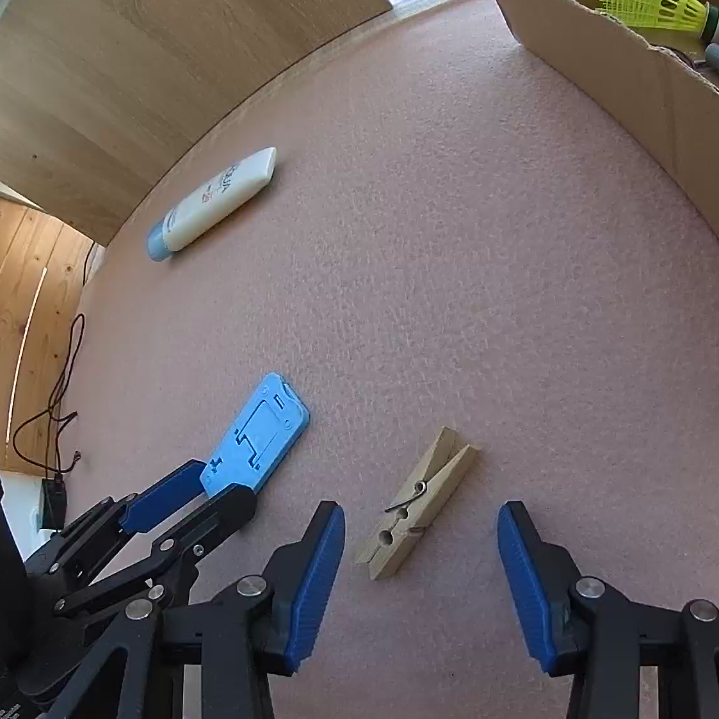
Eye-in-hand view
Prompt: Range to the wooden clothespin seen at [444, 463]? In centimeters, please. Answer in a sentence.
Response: The z-distance from the camera to the wooden clothespin seen at [444, 463] is 13.1 centimeters.

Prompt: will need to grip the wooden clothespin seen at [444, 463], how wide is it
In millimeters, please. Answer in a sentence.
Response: In reality, the wooden clothespin seen at [444, 463] is 15 millimeters wide.

